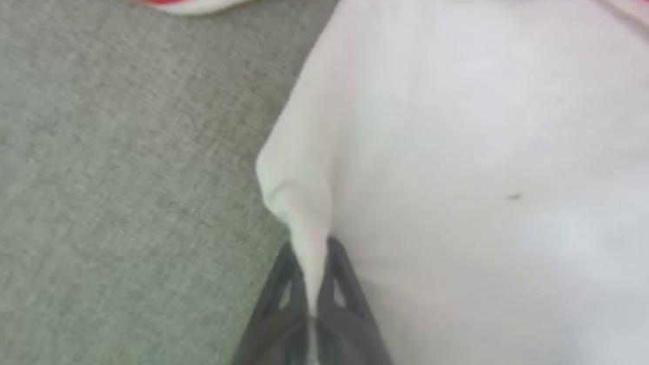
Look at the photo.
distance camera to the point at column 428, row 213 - 10.1 cm
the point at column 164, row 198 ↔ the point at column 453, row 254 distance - 7.2 cm
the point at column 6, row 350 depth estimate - 10.8 cm
